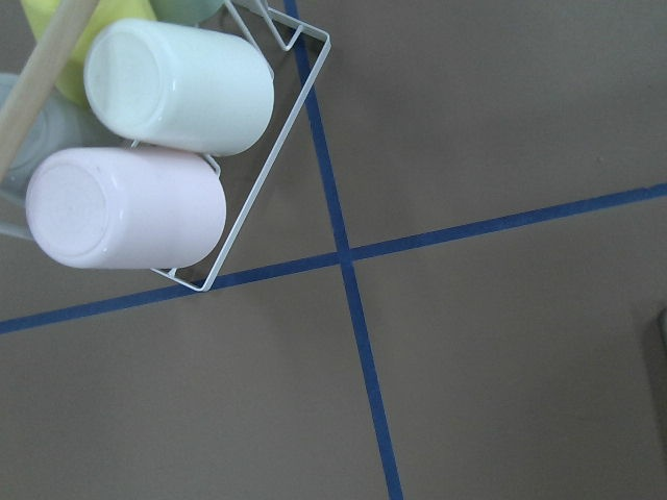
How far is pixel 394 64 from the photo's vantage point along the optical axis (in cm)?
38.8

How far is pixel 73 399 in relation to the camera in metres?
0.38

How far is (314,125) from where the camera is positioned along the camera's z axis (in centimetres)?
38.7

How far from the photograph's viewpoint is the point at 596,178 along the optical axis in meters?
0.37

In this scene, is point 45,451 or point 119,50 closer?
point 119,50

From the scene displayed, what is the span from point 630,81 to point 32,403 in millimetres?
530

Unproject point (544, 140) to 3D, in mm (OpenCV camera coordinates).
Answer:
(162, -87, 374)

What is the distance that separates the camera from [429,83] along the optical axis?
0.39m

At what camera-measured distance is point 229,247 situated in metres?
0.38

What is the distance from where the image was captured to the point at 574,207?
0.37 m

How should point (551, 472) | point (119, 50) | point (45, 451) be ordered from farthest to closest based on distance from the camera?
point (45, 451) → point (551, 472) → point (119, 50)

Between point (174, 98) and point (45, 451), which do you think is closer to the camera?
point (174, 98)

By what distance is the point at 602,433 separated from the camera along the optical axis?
13.73 inches

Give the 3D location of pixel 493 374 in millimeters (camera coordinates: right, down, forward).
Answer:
(118, 90, 359)

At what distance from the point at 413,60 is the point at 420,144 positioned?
0.226 feet

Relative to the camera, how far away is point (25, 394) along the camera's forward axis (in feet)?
1.25

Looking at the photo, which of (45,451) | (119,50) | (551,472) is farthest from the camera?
(45,451)

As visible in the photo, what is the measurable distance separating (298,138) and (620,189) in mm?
250

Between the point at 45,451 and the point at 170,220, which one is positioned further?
the point at 45,451

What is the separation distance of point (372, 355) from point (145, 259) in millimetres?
185

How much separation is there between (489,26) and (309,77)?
0.15m

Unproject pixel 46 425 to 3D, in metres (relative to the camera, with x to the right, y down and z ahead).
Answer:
(-0.225, 0.135, 0.377)

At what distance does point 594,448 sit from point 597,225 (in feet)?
0.53
